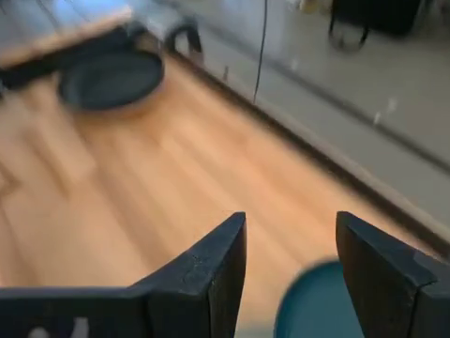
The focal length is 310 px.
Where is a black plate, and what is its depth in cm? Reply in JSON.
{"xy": [112, 80], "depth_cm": 59.4}
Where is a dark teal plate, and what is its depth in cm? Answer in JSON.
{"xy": [317, 314], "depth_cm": 32.0}
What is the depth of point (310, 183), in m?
0.457
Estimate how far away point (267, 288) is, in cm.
36.0
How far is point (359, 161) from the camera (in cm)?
161.2
